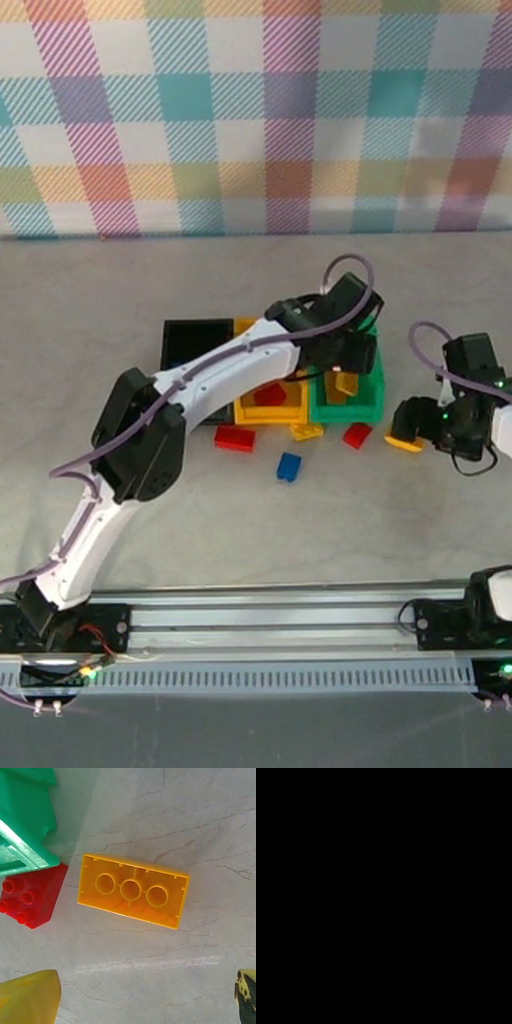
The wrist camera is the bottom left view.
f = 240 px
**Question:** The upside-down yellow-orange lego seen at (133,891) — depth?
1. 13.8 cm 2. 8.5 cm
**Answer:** 1

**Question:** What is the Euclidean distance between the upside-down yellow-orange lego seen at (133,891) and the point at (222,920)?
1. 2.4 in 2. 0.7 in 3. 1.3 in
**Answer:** 1

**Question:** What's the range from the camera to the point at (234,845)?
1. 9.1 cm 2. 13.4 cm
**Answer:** 2

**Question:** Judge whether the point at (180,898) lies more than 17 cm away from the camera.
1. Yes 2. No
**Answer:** 2

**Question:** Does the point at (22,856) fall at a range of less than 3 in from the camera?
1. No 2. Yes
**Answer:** 1

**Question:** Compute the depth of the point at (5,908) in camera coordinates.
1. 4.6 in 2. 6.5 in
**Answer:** 2

